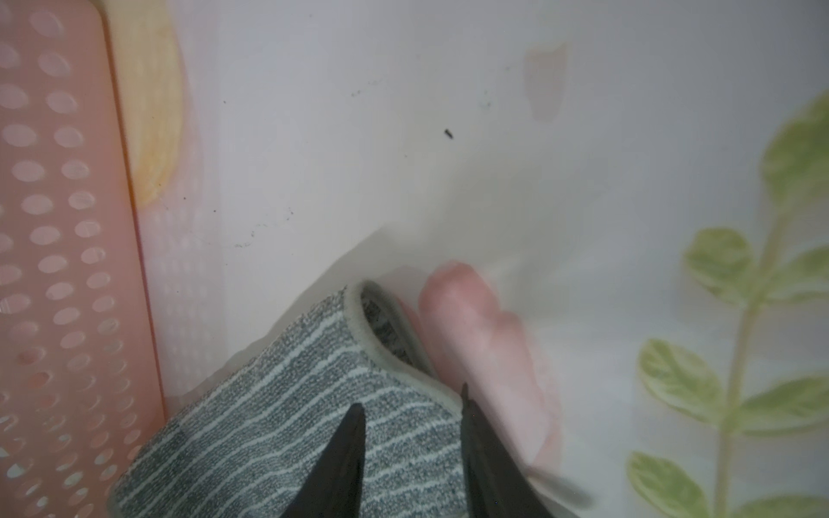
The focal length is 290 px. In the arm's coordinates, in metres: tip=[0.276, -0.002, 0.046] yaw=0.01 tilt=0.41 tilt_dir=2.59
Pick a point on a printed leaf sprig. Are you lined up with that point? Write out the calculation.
Printed leaf sprig: pixel (752, 283)
Where the gripper would land: (441, 356)
Error right in the image ~ 0.093 m
Error up in the image ~ 0.044 m
Image right, in the arm's axes = (cos(yaw), sin(yaw)) = (cos(0.01), sin(0.01)) = (1.000, 0.010)
Image up, in the arm's axes = (-sin(yaw), cos(yaw)) = (-0.010, 1.000)
Move = error right * image right + error up * image up = 0.093 * (1.000, 0.010) + 0.044 * (-0.010, 1.000) = (0.093, 0.045) m
Goal = tip + move = (0.276, -0.002) + (0.093, 0.045) = (0.369, 0.043) m
Distance to move = sqrt(0.093**2 + 0.045**2) = 0.103 m
Lined up (within 0.02 m)? 0.103 >= 0.02, so no
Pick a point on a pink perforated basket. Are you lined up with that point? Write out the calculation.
Pink perforated basket: pixel (82, 411)
Where the gripper would land: (441, 356)
Error right in the image ~ -0.217 m
Error up in the image ~ -0.060 m
Image right, in the arm's axes = (cos(yaw), sin(yaw)) = (cos(0.01), sin(0.01)) = (1.000, 0.010)
Image up, in the arm's axes = (-sin(yaw), cos(yaw)) = (-0.010, 1.000)
Move = error right * image right + error up * image up = -0.217 * (1.000, 0.010) + (-0.060) * (-0.010, 1.000) = (-0.216, -0.062) m
Goal = tip + move = (0.276, -0.002) + (-0.216, -0.062) = (0.060, -0.064) m
Distance to move = sqrt((-0.216)**2 + (-0.062)**2) = 0.225 m
Lined up (within 0.02 m)? 0.225 >= 0.02, so no
